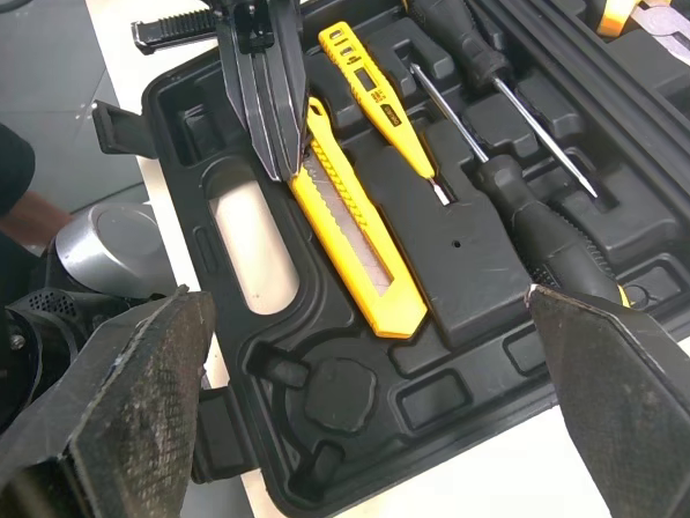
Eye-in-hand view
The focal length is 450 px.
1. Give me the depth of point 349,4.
25.0 centimeters
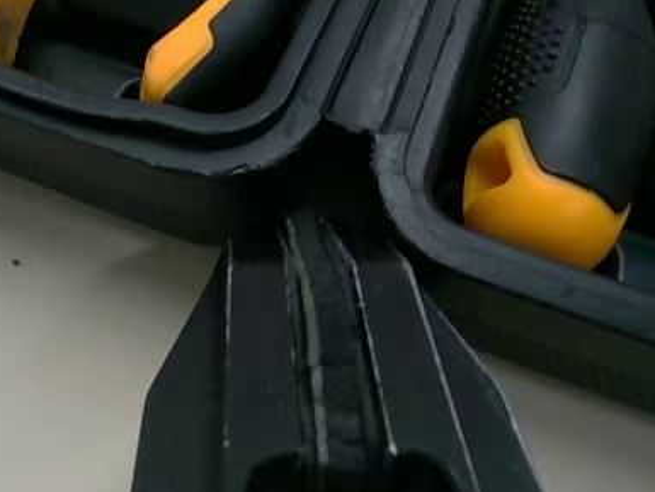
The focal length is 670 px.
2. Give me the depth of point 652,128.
9.9 centimeters
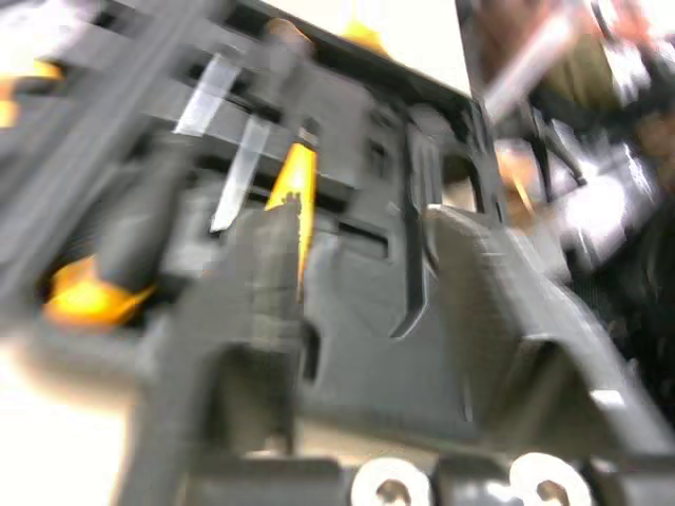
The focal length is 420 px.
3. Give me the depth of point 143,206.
15.1 centimeters
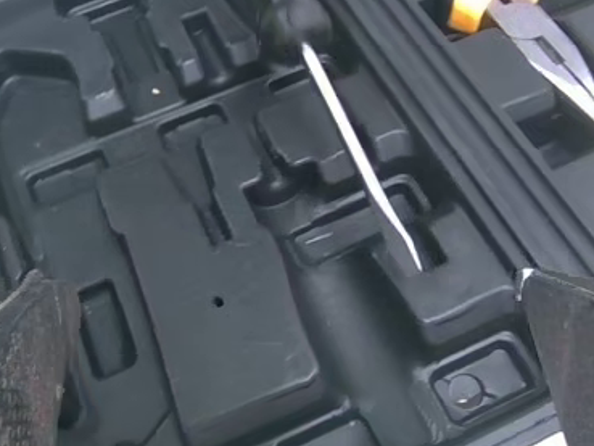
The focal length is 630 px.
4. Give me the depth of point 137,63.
23.6 centimeters
